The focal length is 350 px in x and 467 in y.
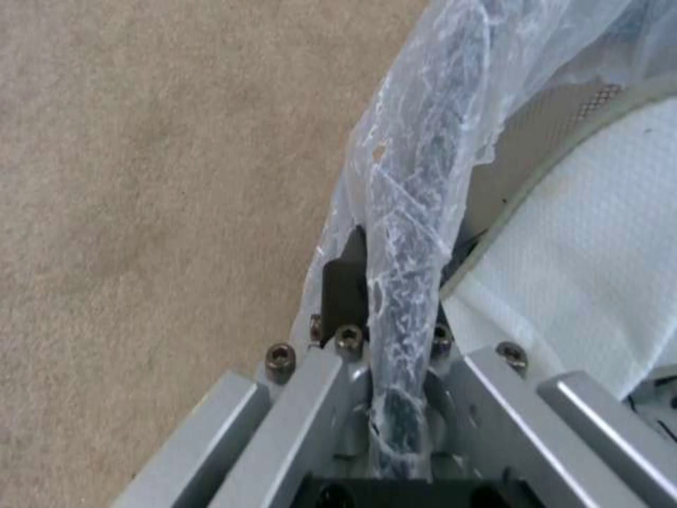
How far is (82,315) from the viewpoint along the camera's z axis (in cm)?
36.8

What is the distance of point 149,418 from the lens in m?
0.360

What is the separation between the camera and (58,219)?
0.383 m

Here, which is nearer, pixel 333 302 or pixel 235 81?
pixel 333 302

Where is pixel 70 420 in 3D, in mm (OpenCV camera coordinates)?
(-274, 127, 348)

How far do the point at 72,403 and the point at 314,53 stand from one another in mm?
430

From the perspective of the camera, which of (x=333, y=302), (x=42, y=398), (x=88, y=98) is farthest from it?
(x=88, y=98)

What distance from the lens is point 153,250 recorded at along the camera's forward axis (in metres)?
0.392

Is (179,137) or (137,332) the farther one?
(179,137)

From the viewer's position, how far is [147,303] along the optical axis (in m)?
0.380

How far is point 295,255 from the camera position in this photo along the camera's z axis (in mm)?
416

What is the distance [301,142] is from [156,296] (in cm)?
22.3

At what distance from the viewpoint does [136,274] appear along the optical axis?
384 mm

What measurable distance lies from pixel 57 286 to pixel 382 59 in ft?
1.502

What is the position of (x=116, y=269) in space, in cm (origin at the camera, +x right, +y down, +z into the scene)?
(-24.8, 1.3, 38.2)

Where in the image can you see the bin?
(600, 269)

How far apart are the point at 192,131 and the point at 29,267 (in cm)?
20.7

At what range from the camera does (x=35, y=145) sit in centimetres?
39.6
